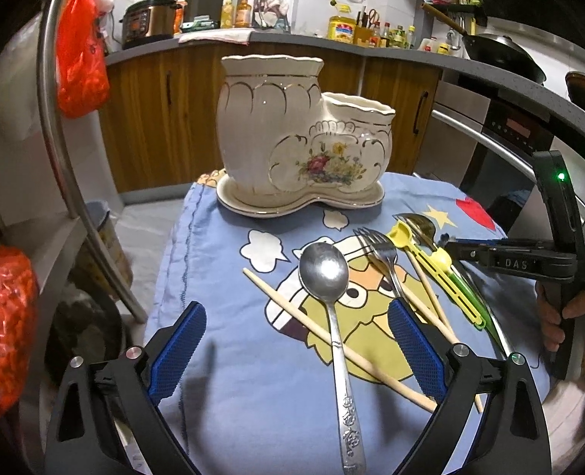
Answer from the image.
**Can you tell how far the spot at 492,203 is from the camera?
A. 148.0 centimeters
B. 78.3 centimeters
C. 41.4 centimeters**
C. 41.4 centimeters

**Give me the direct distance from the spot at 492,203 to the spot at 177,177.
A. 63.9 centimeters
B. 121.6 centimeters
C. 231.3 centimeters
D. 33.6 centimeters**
B. 121.6 centimeters

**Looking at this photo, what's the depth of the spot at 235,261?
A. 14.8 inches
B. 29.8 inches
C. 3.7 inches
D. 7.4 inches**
D. 7.4 inches

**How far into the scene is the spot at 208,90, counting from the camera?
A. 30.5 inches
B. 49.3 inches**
A. 30.5 inches

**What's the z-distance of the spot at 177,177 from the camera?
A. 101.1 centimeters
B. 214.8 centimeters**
A. 101.1 centimeters

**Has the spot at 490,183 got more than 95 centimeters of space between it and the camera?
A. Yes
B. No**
B. No

